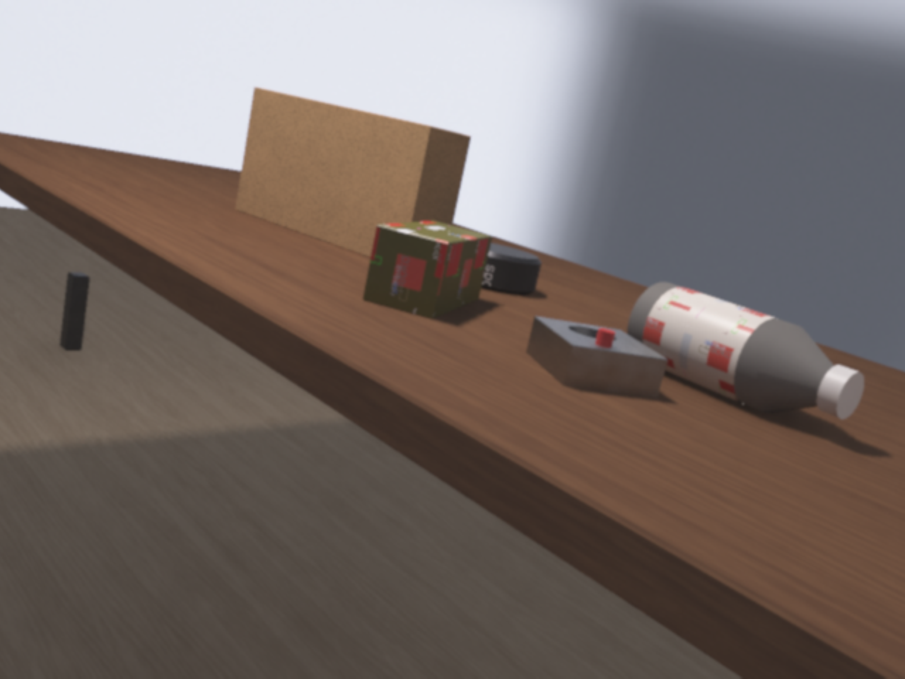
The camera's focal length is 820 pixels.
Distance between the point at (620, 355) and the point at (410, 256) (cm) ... 17.2
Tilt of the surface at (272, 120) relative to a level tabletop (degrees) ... 90
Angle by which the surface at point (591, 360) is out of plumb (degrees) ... 0
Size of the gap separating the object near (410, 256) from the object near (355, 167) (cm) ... 6.2
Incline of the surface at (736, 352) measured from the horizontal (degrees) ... 80
